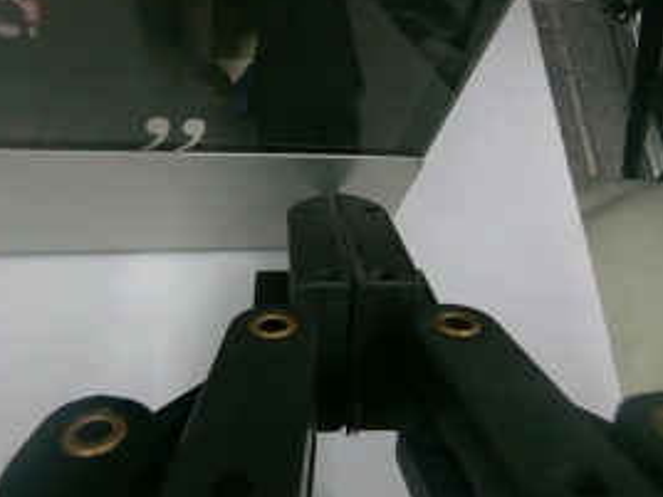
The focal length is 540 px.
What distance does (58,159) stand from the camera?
0.275 ft

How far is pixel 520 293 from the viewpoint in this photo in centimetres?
13.2

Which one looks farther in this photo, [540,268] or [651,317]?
[651,317]

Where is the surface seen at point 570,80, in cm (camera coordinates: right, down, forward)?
(39.6, -28.0, 92.8)

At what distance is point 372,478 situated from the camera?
0.106 metres

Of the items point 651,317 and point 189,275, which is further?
point 651,317

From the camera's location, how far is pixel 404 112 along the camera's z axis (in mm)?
85

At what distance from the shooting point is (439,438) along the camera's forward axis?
70mm

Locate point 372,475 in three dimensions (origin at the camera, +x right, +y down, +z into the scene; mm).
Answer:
(8, 46, 106)

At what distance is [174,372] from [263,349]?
0.044 meters

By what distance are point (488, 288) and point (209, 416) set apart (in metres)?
0.089

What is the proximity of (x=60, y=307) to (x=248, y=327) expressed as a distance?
0.168ft

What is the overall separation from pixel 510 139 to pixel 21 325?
12.6 cm

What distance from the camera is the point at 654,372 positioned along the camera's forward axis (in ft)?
0.586

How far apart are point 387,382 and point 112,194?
5.4cm

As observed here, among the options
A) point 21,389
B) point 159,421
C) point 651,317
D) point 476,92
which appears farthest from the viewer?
point 651,317

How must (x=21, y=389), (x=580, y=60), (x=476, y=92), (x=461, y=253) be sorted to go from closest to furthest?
(x=21, y=389)
(x=461, y=253)
(x=476, y=92)
(x=580, y=60)

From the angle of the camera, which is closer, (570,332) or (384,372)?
(384,372)

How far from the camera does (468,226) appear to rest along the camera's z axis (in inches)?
5.29

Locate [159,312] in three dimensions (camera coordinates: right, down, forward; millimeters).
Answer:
(-35, 13, 106)

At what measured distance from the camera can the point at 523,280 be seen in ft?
0.437

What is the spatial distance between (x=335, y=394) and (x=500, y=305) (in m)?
0.063

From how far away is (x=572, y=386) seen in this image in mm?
127
